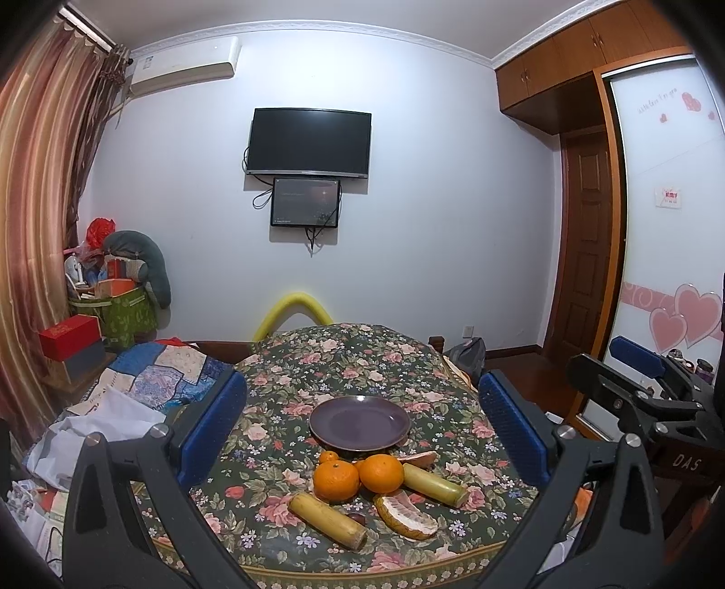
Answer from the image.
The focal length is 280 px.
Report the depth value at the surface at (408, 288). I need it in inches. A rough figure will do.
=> 72 inches
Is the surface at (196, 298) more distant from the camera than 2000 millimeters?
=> nope
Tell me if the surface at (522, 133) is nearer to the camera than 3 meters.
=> yep
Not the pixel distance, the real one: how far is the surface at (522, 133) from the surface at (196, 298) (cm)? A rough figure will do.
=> 275 centimeters
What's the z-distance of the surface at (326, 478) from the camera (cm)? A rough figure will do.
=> 31 centimeters
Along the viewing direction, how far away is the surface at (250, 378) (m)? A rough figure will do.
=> 0.71 meters
